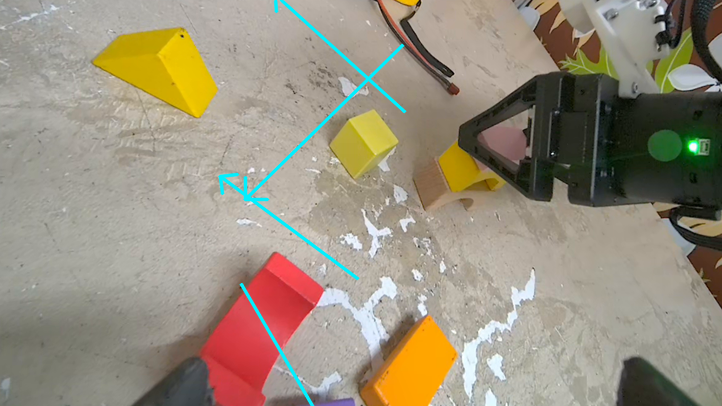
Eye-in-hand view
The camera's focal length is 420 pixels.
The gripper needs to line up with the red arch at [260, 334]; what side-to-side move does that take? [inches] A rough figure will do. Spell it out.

left three inches

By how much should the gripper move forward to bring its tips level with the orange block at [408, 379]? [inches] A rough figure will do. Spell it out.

three inches

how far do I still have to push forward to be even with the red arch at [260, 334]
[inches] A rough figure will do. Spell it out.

three inches

